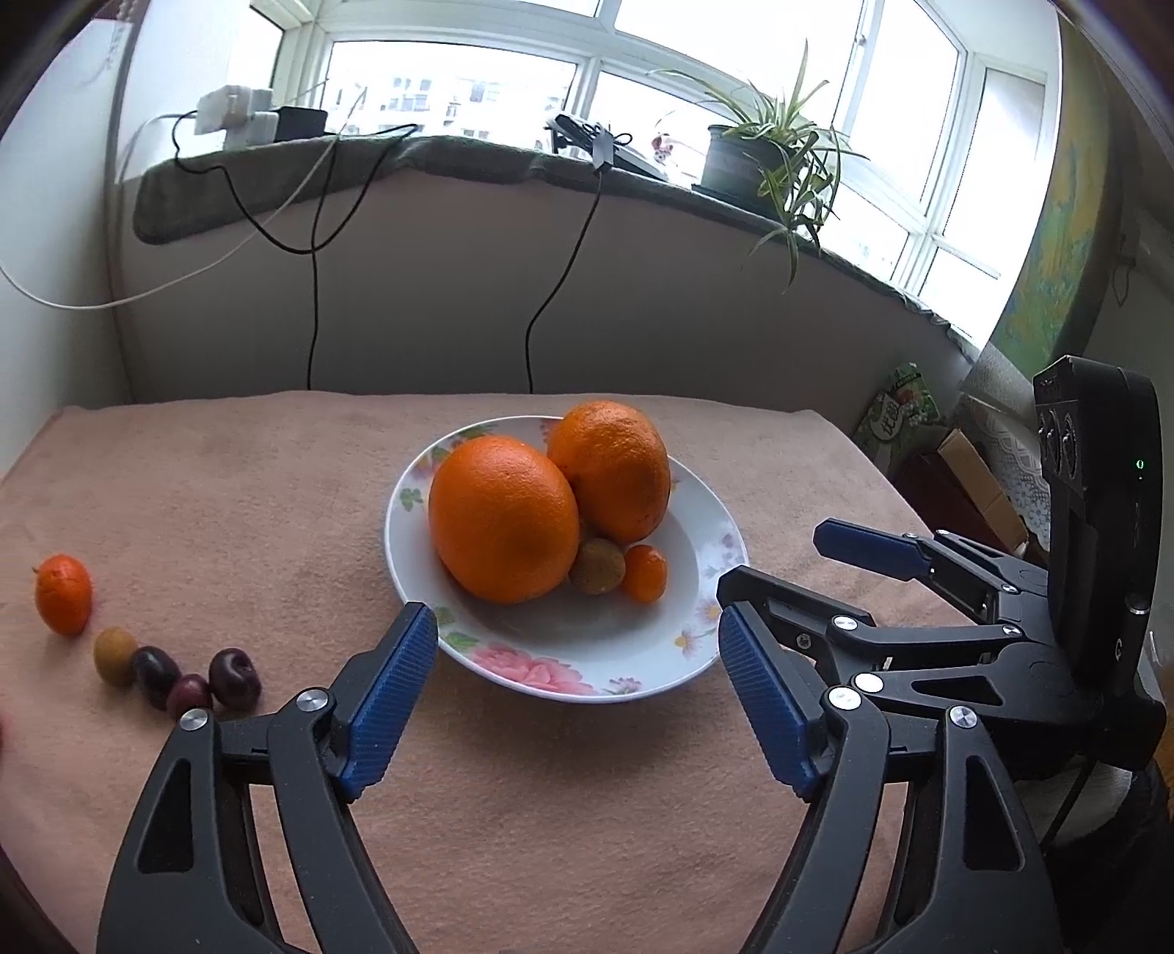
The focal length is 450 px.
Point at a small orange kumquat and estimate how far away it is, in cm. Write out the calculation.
Position in the image: (646, 573)
Opposite edges: (642, 604), (649, 545)
Apparent span = √((649 − 642)² + (604 − 545)²) = 59 px
True span ≈ 2.9 cm
Distance from the camera = focal length × true span / apparent span = 450 × 2.9 / 59 = 22.1 cm
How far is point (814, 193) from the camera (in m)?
0.311
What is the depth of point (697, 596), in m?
0.215
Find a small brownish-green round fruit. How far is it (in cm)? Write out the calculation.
Position in the image: (599, 566)
Opposite edges: (589, 594), (609, 541)
Apparent span = √((609 − 589)² + (594 − 541)²) = 57 px
True span ≈ 2.7 cm
Distance from the camera = focal length × true span / apparent span = 450 × 2.7 / 57 = 21.3 cm
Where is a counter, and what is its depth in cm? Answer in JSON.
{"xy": [221, 485], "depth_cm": 20.9}
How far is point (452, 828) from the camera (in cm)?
12.3
